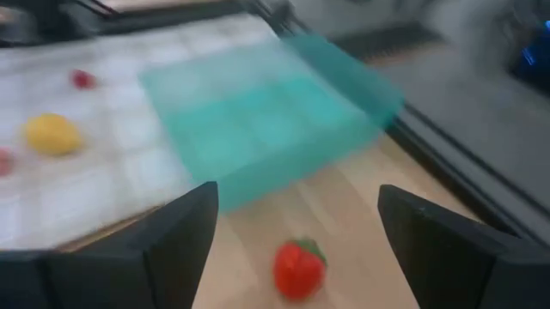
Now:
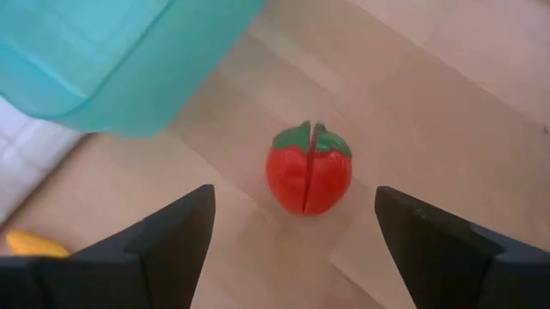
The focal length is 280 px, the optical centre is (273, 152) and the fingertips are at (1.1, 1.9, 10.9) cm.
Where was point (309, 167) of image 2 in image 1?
[300, 261]
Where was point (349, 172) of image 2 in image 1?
[322, 276]
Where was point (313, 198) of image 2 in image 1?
[296, 283]
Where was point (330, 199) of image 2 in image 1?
[306, 287]
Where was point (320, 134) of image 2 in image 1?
[312, 245]
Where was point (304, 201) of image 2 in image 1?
[291, 282]
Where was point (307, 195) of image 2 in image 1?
[293, 278]
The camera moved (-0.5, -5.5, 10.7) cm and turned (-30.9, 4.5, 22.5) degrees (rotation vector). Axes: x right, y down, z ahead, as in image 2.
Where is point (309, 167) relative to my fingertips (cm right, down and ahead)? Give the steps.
Match in image 1: (300, 261)
Lens distortion: small
Without the rotation = (300, 261) rotated by (30.9, -4.5, -22.5) degrees = (286, 95)
Parallax in y = 95 − 167 = -72 px
Pixels from centre = 95 − 152 = -57 px
Depth = (focal length × move down − pixels from centre × move ahead) ÷ parallax = (280 × (-5.5) − (-57) × 10.7) ÷ (-72) = (-1540 − (-609.9)) ÷ (-72) = -930.1 ÷ (-72) = 12.9 cm
Right of the camera = (x − centre x) × depth ÷ focal length = (309 − 273) × 12.9 ÷ 280 = 1.7 cm
Down from the camera = (y − centre y) × depth ÷ focal length = (167 − 152) × 12.9 ÷ 280 = 0.7 cm
From the fingertips = (right, down, depth) − fingertips = (1.7, 0.7, 12.9) − (1.1, 1.9, 10.9) = (0.6, -1.2, 2.0) cm
If I closed now, would that point be between the fingertips? no
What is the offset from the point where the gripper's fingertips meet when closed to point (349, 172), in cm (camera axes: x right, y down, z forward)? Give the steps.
Match in image 1: (322, 276)
Lens distortion: small
Without the rotation = (322, 276) rotated by (30.9, -4.5, -22.5) degrees = (309, 99)
Parallax in y = 99 − 172 = -73 px
Pixels from centre = 99 − 152 = -53 px
Depth = (focal length × move down − pixels from centre × move ahead) ÷ parallax = (280 × (-5.5) − (-53) × 10.7) ÷ (-73) = (-1540 − (-567.1)) ÷ (-73) = -972.9 ÷ (-73) = 13.3 cm
Right of the camera = (x − centre x) × depth ÷ focal length = (349 − 273) × 13.3 ÷ 280 = 3.6 cm
Down from the camera = (y − centre y) × depth ÷ focal length = (172 − 152) × 13.3 ÷ 280 = 0.9 cm
From the fingertips = (right, down, depth) − fingertips = (3.6, 0.9, 13.3) − (1.1, 1.9, 10.9) = (2.5, -1.0, 2.4) cm
If I closed now, would that point be between the fingertips? no
